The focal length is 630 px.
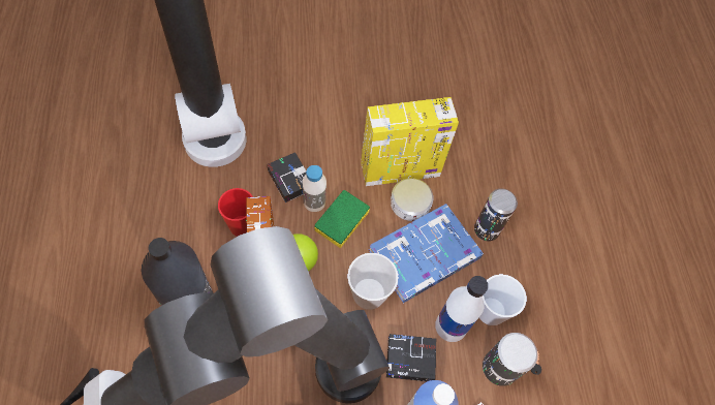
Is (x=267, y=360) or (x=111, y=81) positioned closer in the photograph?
(x=267, y=360)

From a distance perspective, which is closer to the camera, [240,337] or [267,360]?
[240,337]

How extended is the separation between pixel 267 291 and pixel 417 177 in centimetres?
78.5

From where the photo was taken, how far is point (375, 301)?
1128 millimetres

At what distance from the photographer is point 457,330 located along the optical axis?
1124mm

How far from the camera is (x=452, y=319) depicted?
109.6cm

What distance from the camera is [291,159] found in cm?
131.8

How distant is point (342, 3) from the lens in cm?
156.2

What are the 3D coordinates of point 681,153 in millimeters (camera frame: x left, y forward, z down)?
(-709, 1414, -108)

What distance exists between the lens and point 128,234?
4.112ft

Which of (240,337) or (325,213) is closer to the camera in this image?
(240,337)

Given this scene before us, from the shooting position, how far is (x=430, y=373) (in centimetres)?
113.9

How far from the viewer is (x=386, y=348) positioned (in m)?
1.18

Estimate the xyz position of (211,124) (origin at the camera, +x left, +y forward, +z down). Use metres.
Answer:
(0.286, 1.228, -0.152)

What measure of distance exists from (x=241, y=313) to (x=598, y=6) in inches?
53.90

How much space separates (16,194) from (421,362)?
0.88 m

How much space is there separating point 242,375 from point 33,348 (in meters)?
0.67

